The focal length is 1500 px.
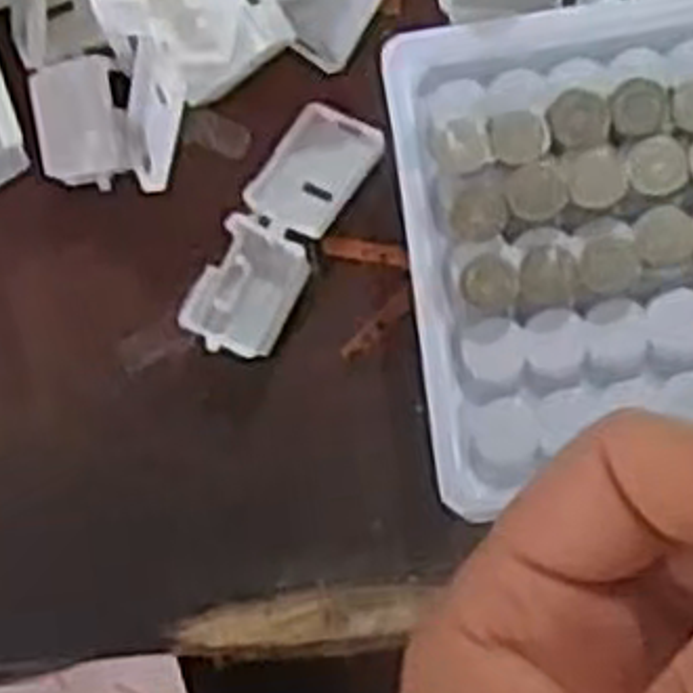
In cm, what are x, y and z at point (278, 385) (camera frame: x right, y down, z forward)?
(-1.5, 0.8, 32.0)

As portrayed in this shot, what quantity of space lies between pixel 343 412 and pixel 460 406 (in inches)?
1.39

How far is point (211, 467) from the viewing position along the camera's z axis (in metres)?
0.321

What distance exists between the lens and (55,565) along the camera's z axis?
324 mm

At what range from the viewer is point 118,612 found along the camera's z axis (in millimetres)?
320

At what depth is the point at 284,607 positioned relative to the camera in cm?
31.5

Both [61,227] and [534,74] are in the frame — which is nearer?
[534,74]

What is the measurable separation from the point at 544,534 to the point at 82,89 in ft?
0.481

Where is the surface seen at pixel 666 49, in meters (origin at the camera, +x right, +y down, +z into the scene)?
(0.062, -0.058, 0.292)

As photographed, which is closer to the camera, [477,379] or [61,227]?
[477,379]

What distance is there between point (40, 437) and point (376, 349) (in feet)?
0.250

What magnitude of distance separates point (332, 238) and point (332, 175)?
0.013m

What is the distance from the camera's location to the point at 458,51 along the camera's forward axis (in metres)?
0.296

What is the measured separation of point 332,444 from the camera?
0.316 metres

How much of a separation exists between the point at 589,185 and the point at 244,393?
0.087 meters

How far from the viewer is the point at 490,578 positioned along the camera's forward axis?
0.766 feet

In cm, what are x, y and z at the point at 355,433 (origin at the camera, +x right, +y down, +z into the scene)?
(0.2, 1.8, 31.6)

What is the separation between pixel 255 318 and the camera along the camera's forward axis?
0.321 m

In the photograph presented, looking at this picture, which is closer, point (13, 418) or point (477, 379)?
point (477, 379)

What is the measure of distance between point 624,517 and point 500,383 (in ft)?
0.212

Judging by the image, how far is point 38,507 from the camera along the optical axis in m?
0.327
